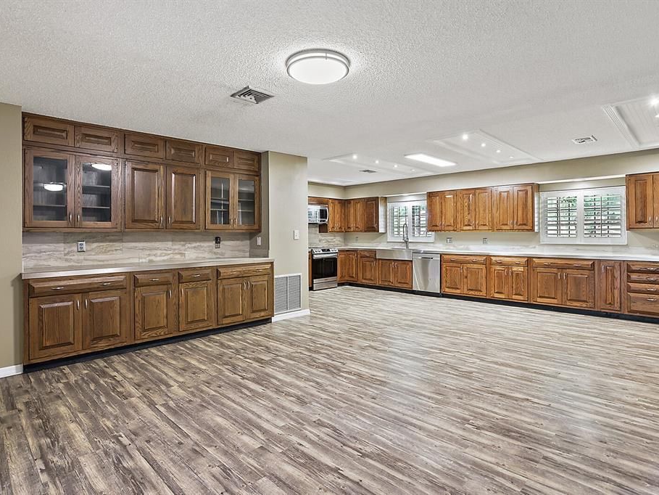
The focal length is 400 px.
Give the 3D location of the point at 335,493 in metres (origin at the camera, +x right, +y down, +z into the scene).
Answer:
(0.03, 1.19, 1.94)

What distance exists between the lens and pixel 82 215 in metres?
4.19

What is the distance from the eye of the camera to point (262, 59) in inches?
108

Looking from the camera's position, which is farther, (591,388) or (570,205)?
(570,205)

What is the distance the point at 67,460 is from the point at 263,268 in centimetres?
345

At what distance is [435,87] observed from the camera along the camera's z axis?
10.9 ft

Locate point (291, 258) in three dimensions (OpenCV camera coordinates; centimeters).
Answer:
(-58, 16, 602)

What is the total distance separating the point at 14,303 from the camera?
142 inches

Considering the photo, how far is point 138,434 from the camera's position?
2514 millimetres

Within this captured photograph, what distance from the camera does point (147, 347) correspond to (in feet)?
14.6

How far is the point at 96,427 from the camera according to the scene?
103 inches

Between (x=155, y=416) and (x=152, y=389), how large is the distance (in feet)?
1.76

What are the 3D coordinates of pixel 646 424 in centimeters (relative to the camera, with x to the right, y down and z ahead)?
(208, 116, 266)

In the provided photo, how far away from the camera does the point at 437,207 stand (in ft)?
27.2

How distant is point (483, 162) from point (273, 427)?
580 centimetres

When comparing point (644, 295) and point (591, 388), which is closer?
point (591, 388)

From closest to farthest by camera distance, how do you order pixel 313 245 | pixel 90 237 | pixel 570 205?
pixel 90 237, pixel 570 205, pixel 313 245

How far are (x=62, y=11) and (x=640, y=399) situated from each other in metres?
4.59

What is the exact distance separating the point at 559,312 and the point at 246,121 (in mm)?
5649

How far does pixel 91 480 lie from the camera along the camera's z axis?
2047 mm

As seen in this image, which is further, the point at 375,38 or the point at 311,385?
the point at 311,385

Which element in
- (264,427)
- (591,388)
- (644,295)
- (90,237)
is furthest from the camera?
(644,295)

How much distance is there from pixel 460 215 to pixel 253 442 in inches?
259
